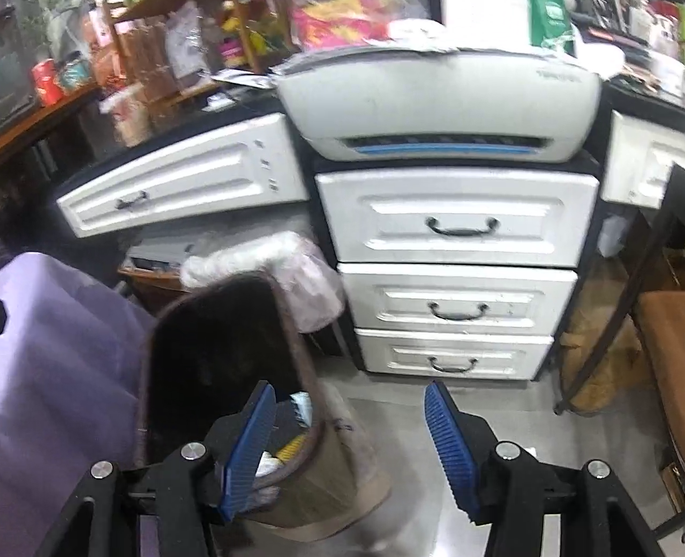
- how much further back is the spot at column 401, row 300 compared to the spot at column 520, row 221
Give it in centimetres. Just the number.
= 16.4
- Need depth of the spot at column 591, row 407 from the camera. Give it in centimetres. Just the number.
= 57.7
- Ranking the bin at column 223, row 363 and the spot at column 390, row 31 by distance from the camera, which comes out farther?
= bin at column 223, row 363
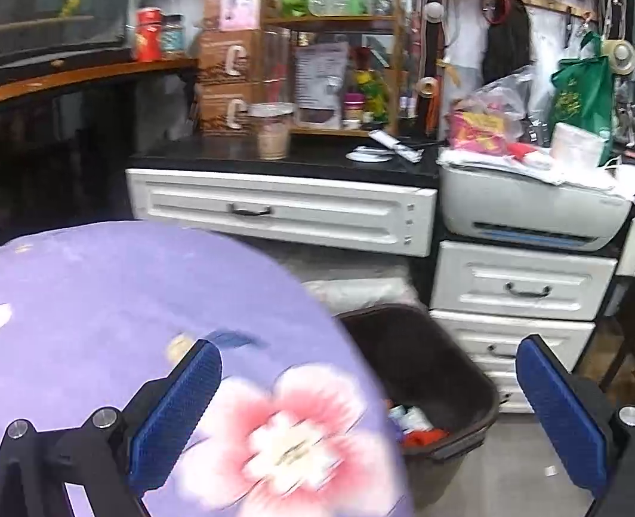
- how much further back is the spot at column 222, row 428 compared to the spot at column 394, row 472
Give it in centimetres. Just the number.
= 3.2
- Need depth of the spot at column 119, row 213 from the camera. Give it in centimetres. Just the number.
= 139.2
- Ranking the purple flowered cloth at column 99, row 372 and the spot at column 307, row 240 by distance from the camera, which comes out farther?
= spot at column 307, row 240
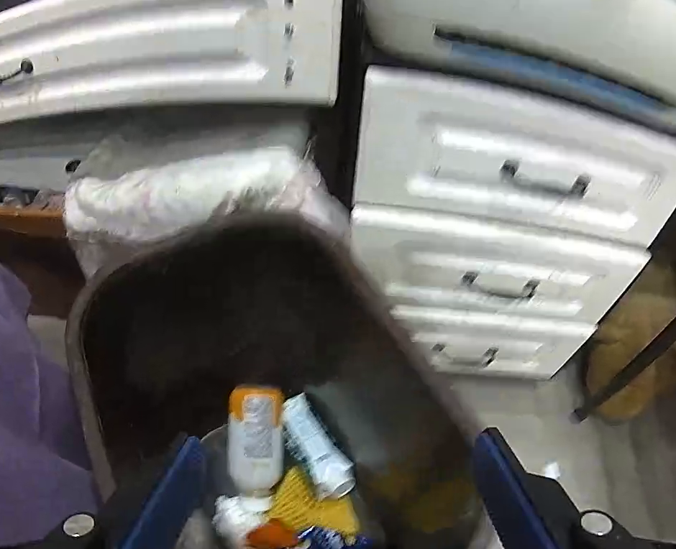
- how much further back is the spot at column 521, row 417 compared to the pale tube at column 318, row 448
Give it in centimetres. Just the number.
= 32.3
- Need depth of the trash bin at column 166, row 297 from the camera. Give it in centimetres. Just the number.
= 34.6
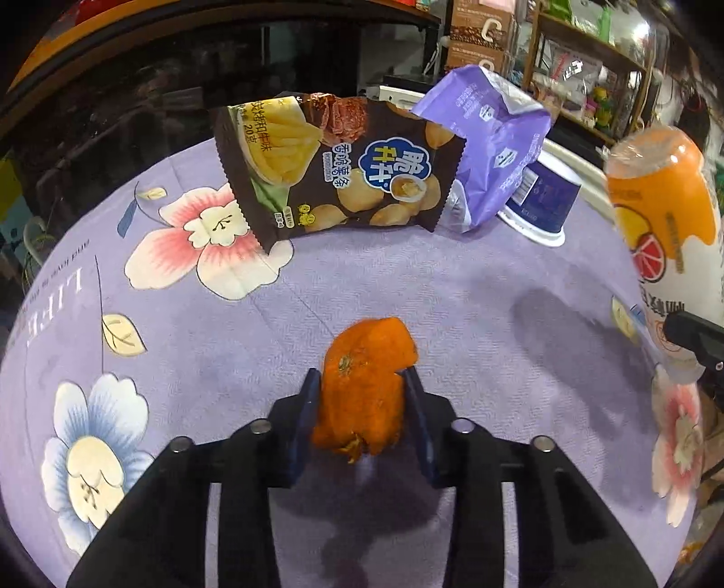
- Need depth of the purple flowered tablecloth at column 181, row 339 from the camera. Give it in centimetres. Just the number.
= 13.3
